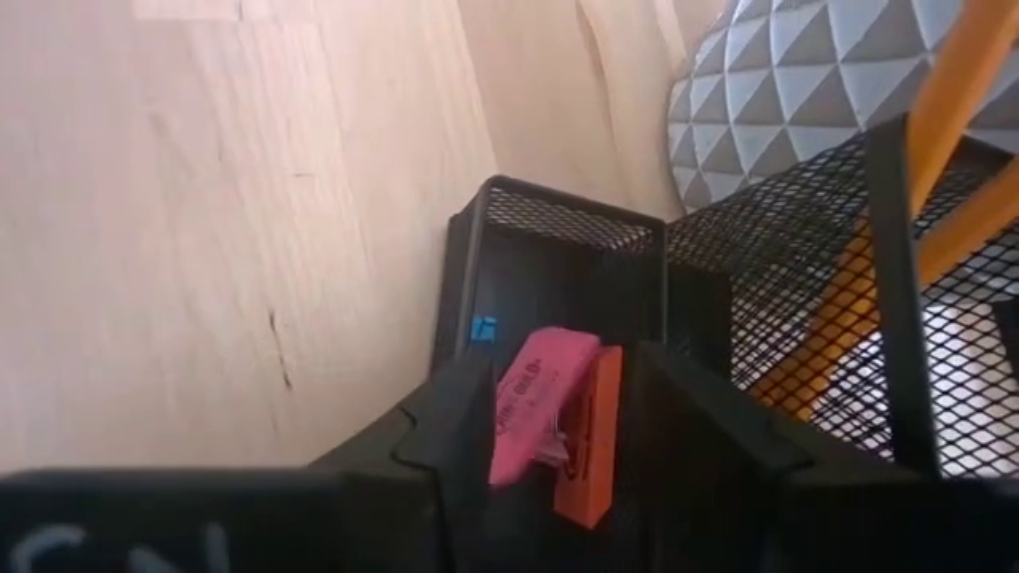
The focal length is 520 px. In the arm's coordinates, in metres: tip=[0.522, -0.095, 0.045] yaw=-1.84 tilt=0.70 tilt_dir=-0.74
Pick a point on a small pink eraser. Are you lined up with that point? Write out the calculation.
Small pink eraser: pixel (558, 355)
Going straight down, the gripper lands at: (492, 385)
Error right in the picture ≈ 0.018 m
Error up in the picture ≈ 0.008 m
Picture right, in the arm's axes = (cos(yaw), sin(yaw)) = (cos(-1.84), sin(-1.84)) = (-0.266, -0.964)
Picture up, in the arm's axes = (-sin(yaw), cos(yaw)) = (0.964, -0.266)
Move = error right · picture right + error up · picture up = 0.018 · (-0.266, -0.964) + 0.008 · (0.964, -0.266) = (0.003, -0.019) m
Target = tip + move = (0.522, -0.095) + (0.003, -0.019) = (0.525, -0.114) m
Length of the move = √(0.003² + (-0.019)²) = 0.019 m
Lined up (within 0.02 m)? 0.019 < 0.02, so yes
